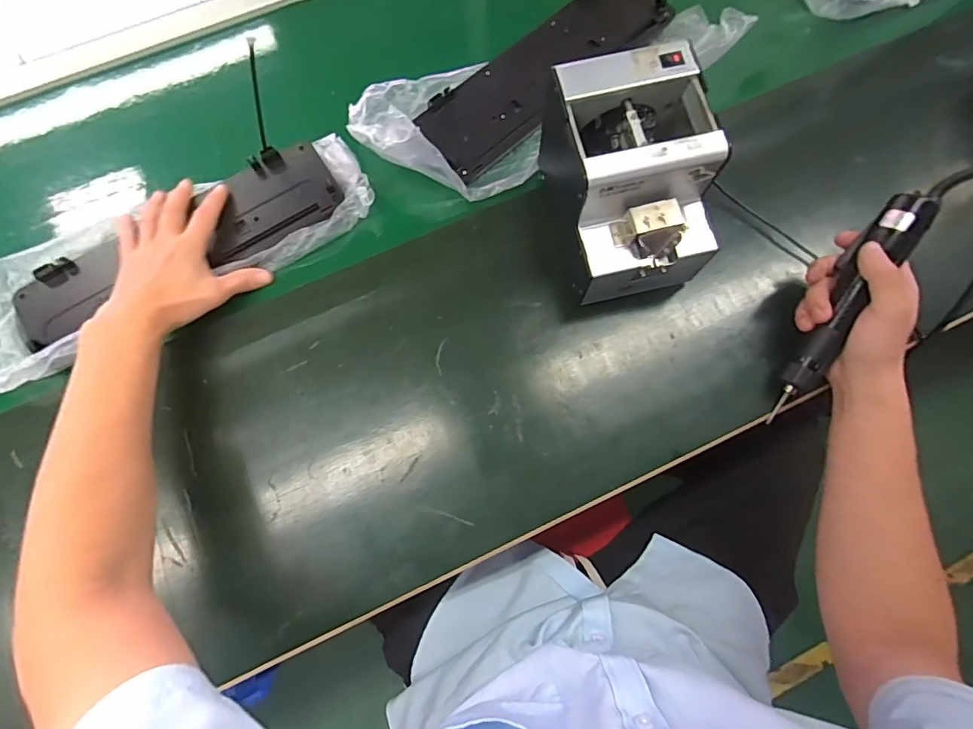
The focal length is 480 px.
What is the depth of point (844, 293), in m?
0.438
